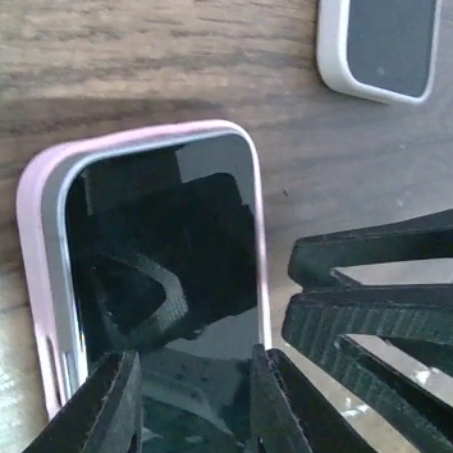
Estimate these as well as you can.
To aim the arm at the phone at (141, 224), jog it 13 millimeters left and 15 millimeters up.
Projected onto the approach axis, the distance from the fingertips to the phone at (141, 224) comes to 34 millimeters.
